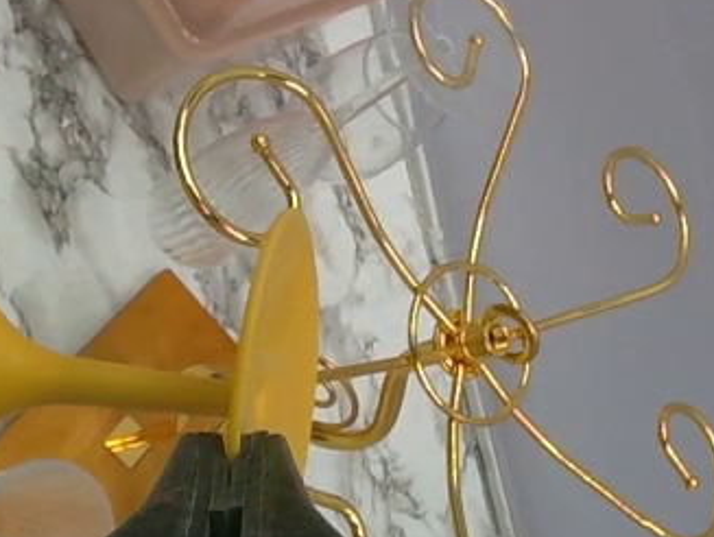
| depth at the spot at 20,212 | 21in |
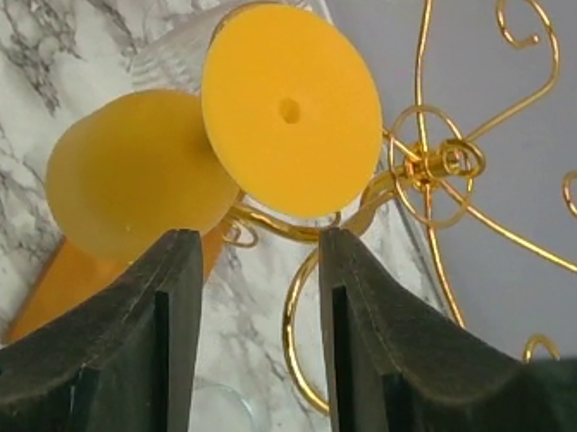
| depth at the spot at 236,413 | 24in |
